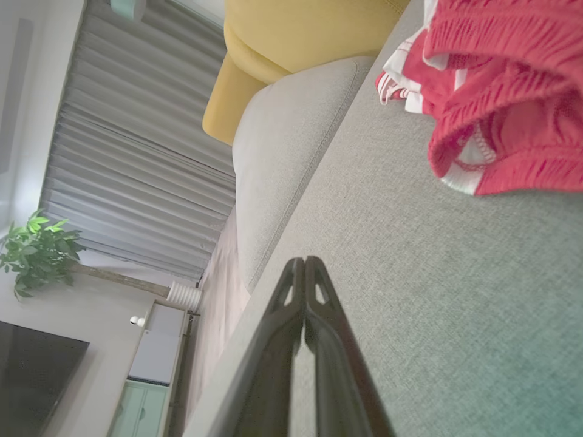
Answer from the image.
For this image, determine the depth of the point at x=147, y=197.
12.0 feet
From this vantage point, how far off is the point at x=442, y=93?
0.6 feet
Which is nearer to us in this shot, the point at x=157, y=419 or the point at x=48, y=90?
The point at x=157, y=419
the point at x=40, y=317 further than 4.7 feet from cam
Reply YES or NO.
YES
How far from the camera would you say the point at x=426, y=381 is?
0.4 feet
